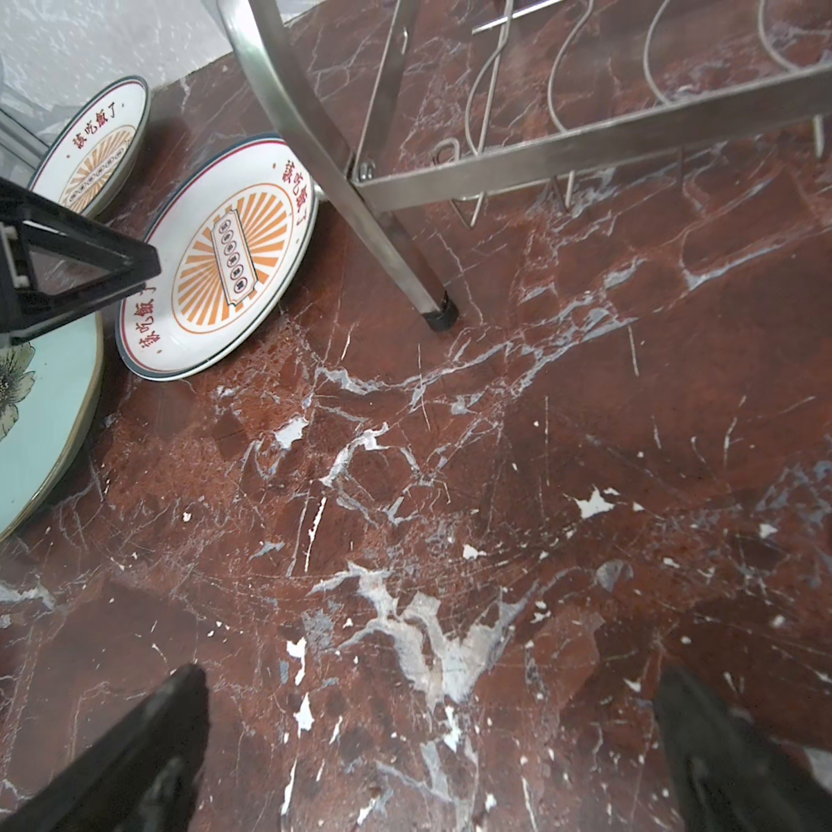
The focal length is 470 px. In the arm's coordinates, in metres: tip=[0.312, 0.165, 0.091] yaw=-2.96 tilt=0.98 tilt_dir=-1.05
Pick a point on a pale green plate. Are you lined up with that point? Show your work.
Pale green plate: at (9, 432)
Where the gripper would land if lowered vertically: (536, 672)
Offset right in the image ~ -0.407 m
Offset up in the image ~ 0.153 m
Image right, in the arm's axes = (cos(yaw), sin(yaw)) = (cos(-2.96), sin(-2.96)) = (-0.984, -0.181)
Image up, in the arm's axes = (-sin(yaw), cos(yaw)) = (0.181, -0.984)
Move = offset right * image right + offset up * image up = -0.407 * (-0.984, -0.181) + 0.153 * (0.181, -0.984) = (0.428, -0.077) m
Target = tip + move = (0.312, 0.165) + (0.428, -0.077) = (0.740, 0.088) m
Distance to move = sqrt(0.428**2 + (-0.077)**2) = 0.435 m
Lined up (within 0.02 m)? 0.435 >= 0.02, so no
